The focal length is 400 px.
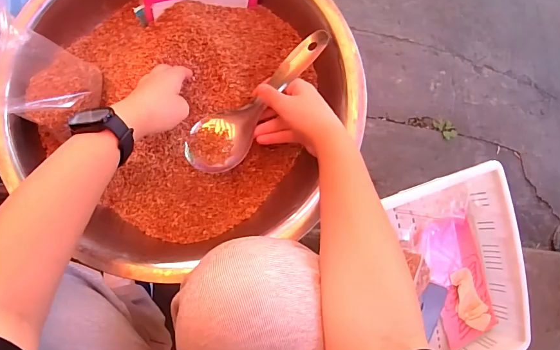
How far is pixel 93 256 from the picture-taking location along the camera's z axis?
36.3 centimetres

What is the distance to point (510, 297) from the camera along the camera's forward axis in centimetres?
66.9

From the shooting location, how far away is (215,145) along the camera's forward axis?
0.46 meters

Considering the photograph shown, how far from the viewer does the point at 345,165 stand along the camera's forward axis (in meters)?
0.36

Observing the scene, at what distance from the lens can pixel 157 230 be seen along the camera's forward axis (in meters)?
0.45

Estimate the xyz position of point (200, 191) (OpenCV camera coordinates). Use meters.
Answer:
(-0.093, 0.019, 0.461)

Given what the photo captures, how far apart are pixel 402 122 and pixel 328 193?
63.1cm

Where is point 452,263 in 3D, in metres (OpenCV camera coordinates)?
(0.338, 0.152, 0.700)

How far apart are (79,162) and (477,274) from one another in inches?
28.82

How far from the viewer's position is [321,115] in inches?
15.24

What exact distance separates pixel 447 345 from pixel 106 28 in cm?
80.4

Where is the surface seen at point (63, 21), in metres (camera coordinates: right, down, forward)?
(-0.269, -0.219, 0.442)

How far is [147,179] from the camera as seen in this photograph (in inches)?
17.59

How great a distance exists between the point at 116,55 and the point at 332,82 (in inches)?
10.45

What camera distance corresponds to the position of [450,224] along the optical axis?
699mm

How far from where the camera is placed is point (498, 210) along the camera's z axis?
0.66m

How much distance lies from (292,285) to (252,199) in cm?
21.6
